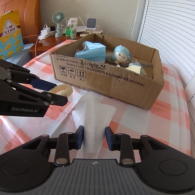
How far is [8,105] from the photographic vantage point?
83 mm

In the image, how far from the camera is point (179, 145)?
17.2 centimetres

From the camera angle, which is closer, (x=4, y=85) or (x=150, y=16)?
(x=4, y=85)

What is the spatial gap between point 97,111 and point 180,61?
485 millimetres

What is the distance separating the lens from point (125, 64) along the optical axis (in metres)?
0.320

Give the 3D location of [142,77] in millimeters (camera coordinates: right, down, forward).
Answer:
(80, -36, 184)

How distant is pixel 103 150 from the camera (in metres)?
0.165

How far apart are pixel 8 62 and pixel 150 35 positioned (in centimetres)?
85.2

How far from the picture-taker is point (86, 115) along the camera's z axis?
0.482 ft

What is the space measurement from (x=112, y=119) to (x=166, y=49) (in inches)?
21.37

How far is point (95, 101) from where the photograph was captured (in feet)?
0.538

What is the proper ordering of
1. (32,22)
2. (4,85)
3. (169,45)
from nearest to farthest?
(4,85) → (169,45) → (32,22)

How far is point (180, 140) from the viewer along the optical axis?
0.587ft

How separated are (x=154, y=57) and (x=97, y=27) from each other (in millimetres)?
633

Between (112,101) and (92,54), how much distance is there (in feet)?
0.419

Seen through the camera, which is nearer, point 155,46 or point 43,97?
point 43,97

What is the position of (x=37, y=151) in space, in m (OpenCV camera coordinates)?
(-0.040, 0.035, 0.059)

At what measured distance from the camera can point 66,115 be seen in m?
0.213

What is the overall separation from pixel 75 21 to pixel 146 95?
2.249ft

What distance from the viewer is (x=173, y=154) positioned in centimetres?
5.3

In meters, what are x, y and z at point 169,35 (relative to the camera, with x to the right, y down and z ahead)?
(0.391, -0.338, 0.441)

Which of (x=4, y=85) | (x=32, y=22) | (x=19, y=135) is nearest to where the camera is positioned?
(x=4, y=85)

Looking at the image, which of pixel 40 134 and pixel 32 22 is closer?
pixel 40 134
